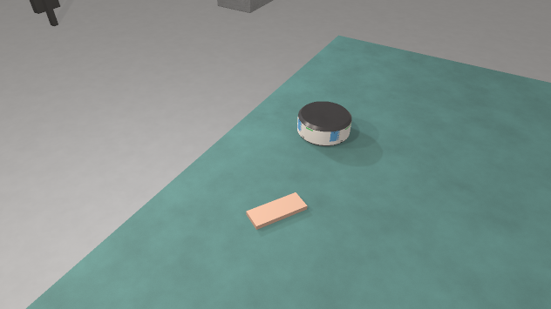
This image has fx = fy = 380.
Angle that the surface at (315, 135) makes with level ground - 90 degrees
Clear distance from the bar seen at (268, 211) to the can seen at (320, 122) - 0.12 m
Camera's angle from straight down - 52 degrees
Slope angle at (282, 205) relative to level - 0 degrees
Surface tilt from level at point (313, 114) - 0 degrees
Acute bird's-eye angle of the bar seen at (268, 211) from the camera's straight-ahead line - 60 degrees
